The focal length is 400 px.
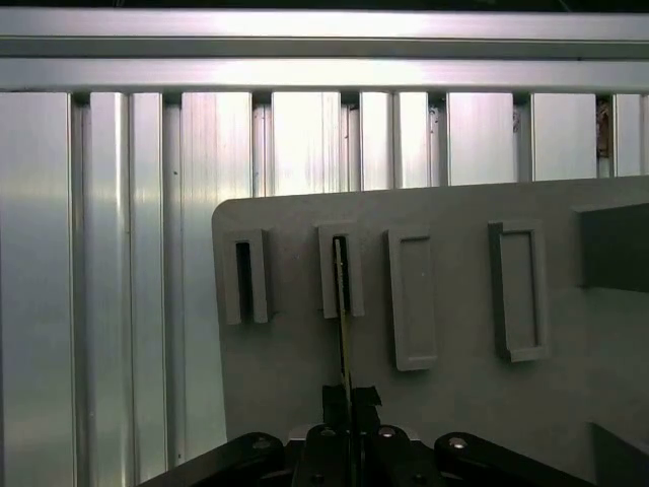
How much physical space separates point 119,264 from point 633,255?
0.688ft

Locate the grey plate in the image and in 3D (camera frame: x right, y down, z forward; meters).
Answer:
(285,376), at (-0.017, 0.055, 0.172)

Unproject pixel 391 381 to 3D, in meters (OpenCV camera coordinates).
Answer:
(0.029, 0.058, 0.174)

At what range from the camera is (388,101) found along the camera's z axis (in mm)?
182

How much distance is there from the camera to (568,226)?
17.7 centimetres

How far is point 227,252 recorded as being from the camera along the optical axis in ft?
0.506

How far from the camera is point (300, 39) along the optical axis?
0.180 meters

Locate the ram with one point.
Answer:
(344, 316)

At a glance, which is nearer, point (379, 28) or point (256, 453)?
point (256, 453)

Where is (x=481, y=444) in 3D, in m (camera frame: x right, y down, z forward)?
(0.042, 0.053, 0.107)

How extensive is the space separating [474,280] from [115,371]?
0.537ft

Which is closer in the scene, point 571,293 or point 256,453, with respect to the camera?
point 256,453

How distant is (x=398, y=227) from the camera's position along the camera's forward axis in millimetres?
164

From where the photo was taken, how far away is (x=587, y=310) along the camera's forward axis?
0.583 feet

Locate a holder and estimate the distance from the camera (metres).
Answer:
[327, 275], 0.159 metres

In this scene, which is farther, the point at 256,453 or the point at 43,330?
the point at 43,330

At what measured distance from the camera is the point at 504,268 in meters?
0.168

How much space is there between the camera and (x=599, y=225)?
0.541ft

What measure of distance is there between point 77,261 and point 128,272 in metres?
0.023

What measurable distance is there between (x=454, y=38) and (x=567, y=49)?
0.178 ft
